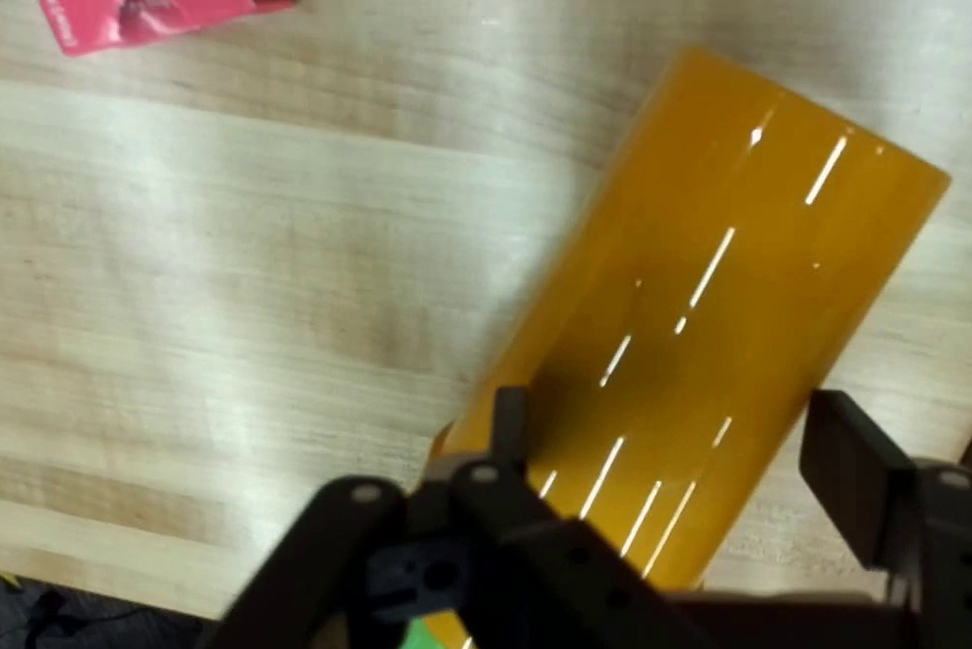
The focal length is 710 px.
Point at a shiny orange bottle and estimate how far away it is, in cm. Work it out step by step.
Position in the image: (758, 213)
Edge pixels: (572, 238), (812, 388)
Size in pixels = sqrt((812 - 572)**2 + (388 - 238)**2) = 283 px
Actual size ~ 6.3 cm
Depth = focal length * actual size / size in pixels = 710 * 6.3 / 283 = 15.8 cm
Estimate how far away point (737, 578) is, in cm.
26.8
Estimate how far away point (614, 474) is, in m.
0.160
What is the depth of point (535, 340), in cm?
16.7
